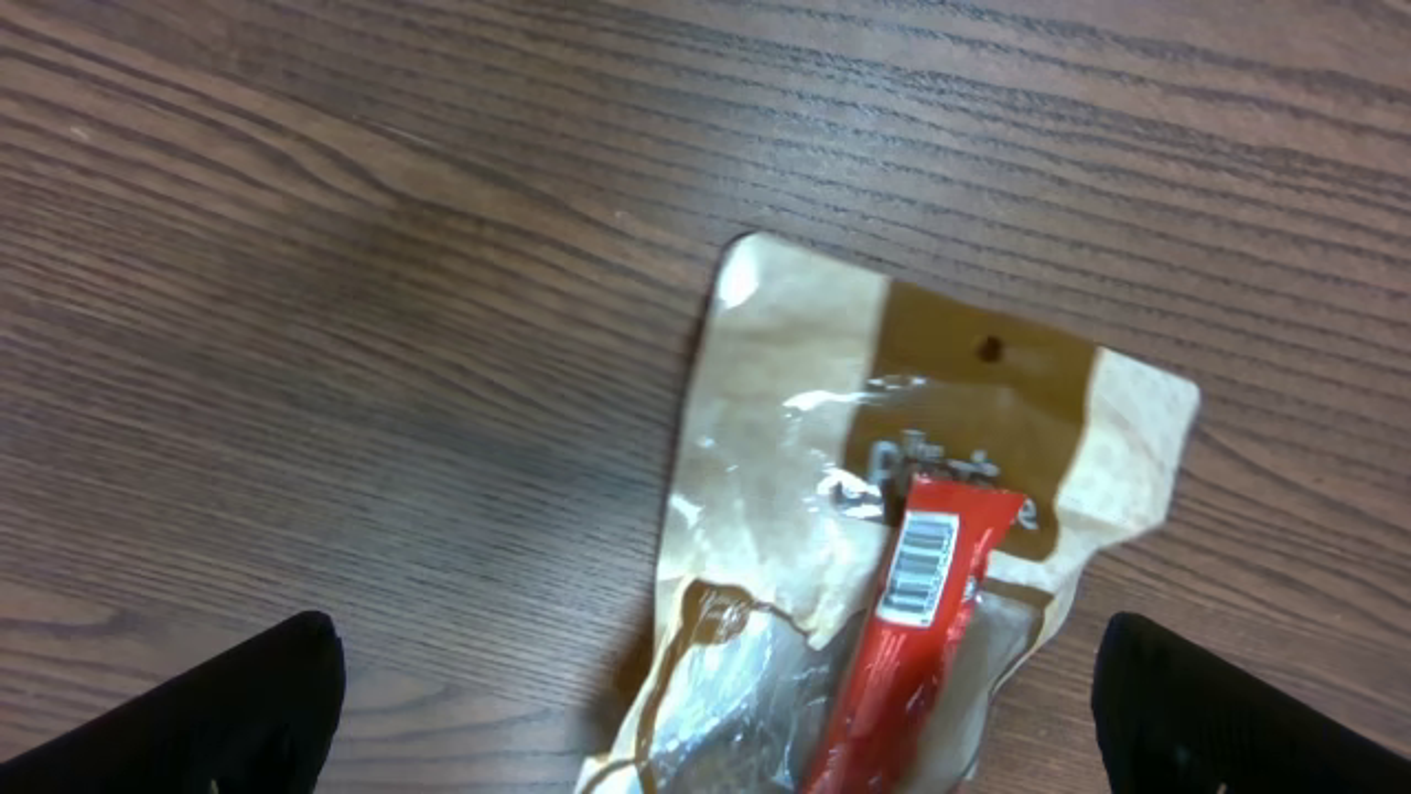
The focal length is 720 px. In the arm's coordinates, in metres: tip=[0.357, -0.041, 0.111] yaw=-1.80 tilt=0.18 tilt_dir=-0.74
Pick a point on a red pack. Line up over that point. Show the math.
Red pack: at (957, 519)
Spot straight below the gripper: (669, 392)
Gap right in the picture ~ 0.076 m
Gap up in the picture ~ -0.027 m
Picture right, in the arm's axes = (cos(yaw), sin(yaw)) = (cos(-1.80), sin(-1.80)) = (-0.227, -0.974)
Picture up, in the arm's axes = (-sin(yaw), cos(yaw)) = (0.974, -0.227)
Move = gap right * picture right + gap up * picture up = 0.076 * (-0.227, -0.974) + (-0.027) * (0.974, -0.227) = (-0.044, -0.068) m
Target = tip + move = (0.357, -0.041) + (-0.044, -0.068) = (0.313, -0.109) m
Distance to move = sqrt((-0.044)**2 + (-0.068)**2) = 0.081 m
Lined up before the move (within 0.02 m)? 0.081 >= 0.02, so no
